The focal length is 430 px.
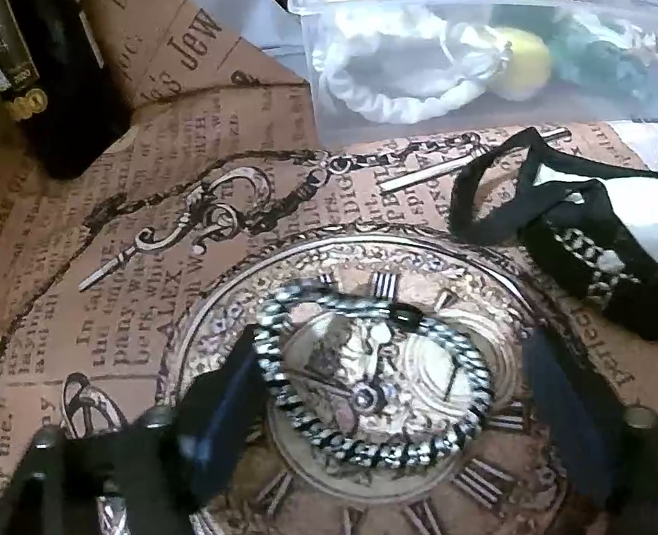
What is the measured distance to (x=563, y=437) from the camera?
0.262ft

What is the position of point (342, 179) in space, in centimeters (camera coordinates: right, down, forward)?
(0.5, -3.8, 18.3)

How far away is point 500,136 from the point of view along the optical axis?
18.8cm

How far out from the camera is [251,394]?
0.340 ft

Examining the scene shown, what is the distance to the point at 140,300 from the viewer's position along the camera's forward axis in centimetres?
14.7

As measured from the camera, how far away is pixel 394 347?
5.02 inches

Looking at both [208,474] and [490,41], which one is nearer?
[208,474]

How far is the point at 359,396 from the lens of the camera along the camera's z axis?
11.8 cm

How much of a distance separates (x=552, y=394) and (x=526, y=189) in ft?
0.273

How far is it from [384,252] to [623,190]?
0.296 feet

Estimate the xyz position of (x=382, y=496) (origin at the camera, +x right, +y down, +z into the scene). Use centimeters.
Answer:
(1.1, 5.9, 9.7)

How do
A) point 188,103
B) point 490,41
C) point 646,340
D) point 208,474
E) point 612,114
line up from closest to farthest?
point 208,474 < point 646,340 < point 490,41 < point 612,114 < point 188,103

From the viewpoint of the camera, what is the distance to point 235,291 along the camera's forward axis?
14.8 centimetres

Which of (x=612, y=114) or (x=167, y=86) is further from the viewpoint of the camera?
(x=167, y=86)

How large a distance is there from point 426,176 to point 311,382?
0.344 feet

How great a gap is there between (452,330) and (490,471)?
0.154ft

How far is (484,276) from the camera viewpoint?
0.140 metres

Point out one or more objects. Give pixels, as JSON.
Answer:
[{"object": "black-and-white braided hair tie", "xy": [373, 377]}, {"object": "dark wine bottle", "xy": [29, 11]}]
